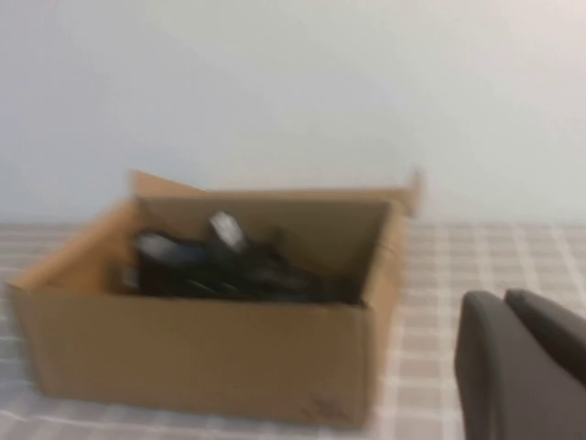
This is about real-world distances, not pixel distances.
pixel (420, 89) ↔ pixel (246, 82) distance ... 22 cm
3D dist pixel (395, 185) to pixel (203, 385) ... 41 cm
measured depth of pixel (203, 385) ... 47 cm
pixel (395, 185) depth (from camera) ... 75 cm
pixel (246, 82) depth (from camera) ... 73 cm
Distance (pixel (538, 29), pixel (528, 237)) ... 24 cm
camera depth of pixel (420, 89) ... 69 cm
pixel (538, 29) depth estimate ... 63 cm
